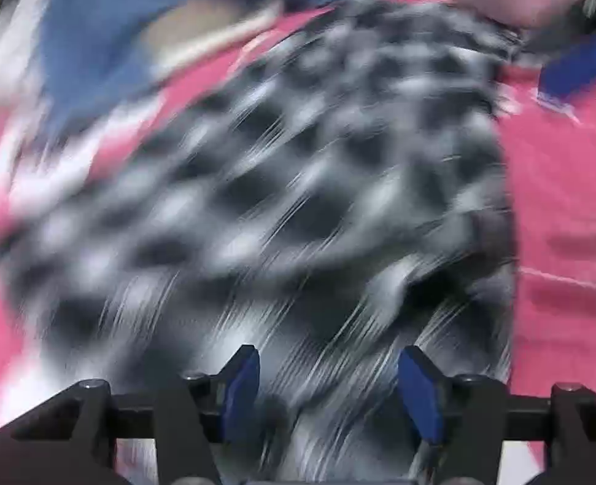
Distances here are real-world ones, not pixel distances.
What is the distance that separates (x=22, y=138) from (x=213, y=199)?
1.090 ft

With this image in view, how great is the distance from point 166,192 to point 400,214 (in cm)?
14.5

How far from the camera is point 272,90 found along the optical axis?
1.115 ft

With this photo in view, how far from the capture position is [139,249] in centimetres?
24.7

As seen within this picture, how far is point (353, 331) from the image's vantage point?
195 millimetres

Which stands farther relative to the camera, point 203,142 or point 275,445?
point 203,142

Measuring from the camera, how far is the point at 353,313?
0.654 ft

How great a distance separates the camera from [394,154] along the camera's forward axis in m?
0.267

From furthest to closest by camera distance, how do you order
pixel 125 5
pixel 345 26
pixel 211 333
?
pixel 125 5, pixel 345 26, pixel 211 333

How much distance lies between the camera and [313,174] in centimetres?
27.2

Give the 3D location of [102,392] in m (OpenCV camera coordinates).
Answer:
(-0.045, 0.034, 0.095)

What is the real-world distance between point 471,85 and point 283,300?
9.01 inches

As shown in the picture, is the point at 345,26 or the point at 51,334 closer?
the point at 51,334

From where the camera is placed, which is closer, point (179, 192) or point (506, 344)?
point (506, 344)

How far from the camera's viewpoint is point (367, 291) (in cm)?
20.5

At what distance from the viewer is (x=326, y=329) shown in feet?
0.646

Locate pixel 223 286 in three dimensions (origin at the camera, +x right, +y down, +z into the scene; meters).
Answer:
(-0.036, 0.021, 0.221)

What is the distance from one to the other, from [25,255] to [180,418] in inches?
9.12

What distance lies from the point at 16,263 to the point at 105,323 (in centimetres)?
9.6

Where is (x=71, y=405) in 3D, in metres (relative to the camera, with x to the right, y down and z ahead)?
(-0.050, 0.035, 0.087)

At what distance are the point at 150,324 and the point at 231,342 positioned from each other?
0.143 feet

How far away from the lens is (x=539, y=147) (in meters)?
0.291

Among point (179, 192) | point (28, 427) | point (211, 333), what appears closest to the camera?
point (28, 427)
